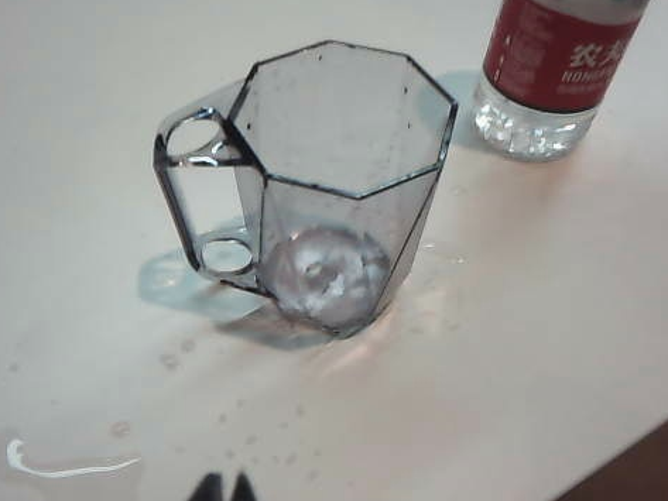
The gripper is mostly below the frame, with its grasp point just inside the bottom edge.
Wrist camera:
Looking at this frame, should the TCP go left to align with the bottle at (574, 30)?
Nope

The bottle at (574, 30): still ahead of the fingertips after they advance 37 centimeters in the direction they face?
Nope

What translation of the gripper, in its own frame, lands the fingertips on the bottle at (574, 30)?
13.6 centimeters to the right, 2.2 centimeters up and 23.8 centimeters forward

